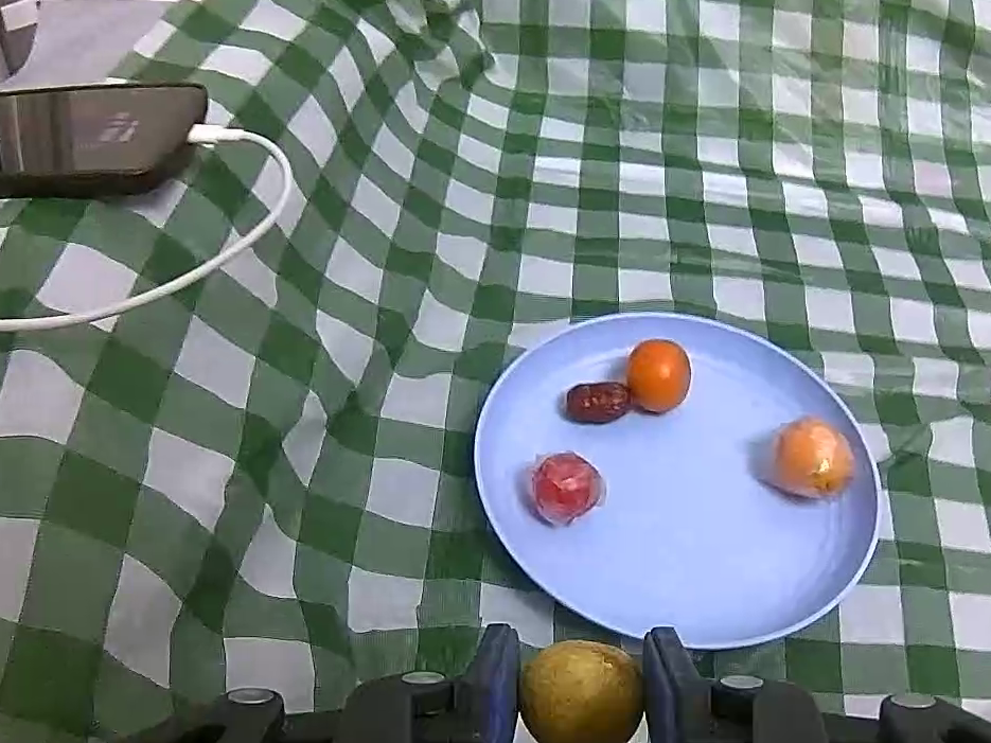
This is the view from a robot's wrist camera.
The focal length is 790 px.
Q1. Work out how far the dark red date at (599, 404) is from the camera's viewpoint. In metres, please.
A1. Approximately 0.394 m.

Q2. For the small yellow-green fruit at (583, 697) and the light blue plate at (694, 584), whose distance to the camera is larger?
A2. I'd go with the light blue plate.

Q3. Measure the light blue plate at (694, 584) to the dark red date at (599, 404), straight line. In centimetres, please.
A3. Straight line: 10.3 cm.

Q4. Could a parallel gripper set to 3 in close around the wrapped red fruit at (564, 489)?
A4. yes

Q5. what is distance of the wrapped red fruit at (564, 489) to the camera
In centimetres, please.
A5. About 34.7 cm from the camera.

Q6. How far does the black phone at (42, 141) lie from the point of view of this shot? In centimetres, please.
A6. 25.4 cm.

